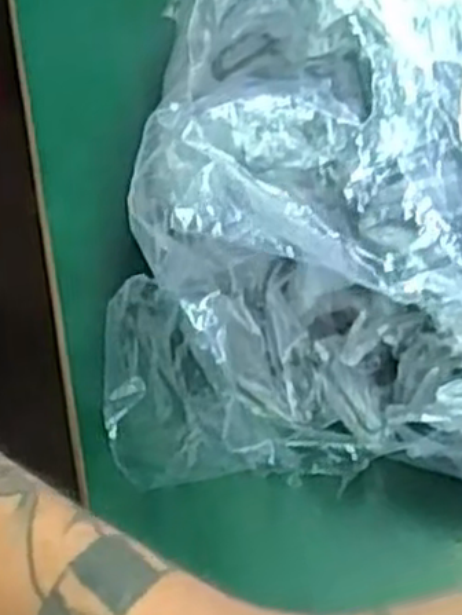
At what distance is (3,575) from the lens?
0.248 m

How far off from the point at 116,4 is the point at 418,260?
0.262 meters

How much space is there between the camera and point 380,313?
41.2 cm

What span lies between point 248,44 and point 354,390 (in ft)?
0.490

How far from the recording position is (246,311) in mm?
408

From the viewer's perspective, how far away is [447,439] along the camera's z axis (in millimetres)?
385

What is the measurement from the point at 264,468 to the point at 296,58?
163 mm

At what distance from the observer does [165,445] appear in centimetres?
41.3

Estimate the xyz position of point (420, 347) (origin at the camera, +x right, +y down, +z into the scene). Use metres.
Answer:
(0.076, 0.016, 0.402)

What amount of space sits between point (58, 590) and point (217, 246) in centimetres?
19.1

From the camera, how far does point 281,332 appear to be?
1.362ft

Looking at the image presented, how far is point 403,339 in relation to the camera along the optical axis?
403mm

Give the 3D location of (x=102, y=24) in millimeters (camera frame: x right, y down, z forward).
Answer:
(-72, -159, 543)

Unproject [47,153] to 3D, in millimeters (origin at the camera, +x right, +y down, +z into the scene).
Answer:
(-99, -83, 526)

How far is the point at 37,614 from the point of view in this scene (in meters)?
0.240

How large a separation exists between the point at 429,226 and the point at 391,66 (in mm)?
62

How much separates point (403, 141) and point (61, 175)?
21.8 cm

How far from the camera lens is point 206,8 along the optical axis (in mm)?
415
